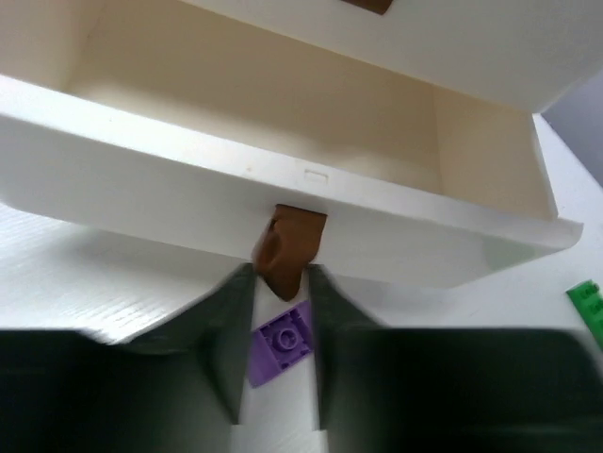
### Under the convention that brightness falls off with distance from the lens in a depth image, which object shows up more dimly, the purple brick near (281, 342) or the green lego near (585, 296)?
The green lego.

### If a depth cutoff kept only the closer of the green lego near (585, 296) and the purple brick near (281, 342), would the green lego near (585, 296) be cut out?
Yes.

### If the image were flipped only top to bottom, which side of the purple brick near (281, 342) would the green lego near (585, 296) be on, right or left?
Right.

### To have a horizontal scan of the image reach the purple brick near (281, 342) before the green lego near (585, 296), should it begin at the right or left edge?
Left.

